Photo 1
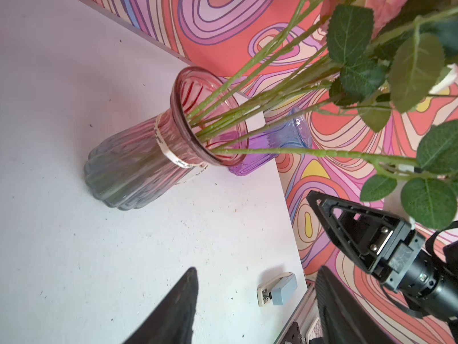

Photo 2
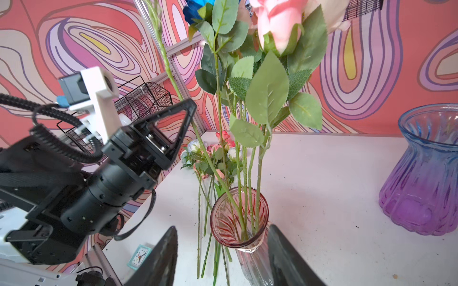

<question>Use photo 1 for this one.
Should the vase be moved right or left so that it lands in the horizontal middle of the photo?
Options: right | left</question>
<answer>right</answer>
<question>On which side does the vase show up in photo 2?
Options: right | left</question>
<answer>right</answer>
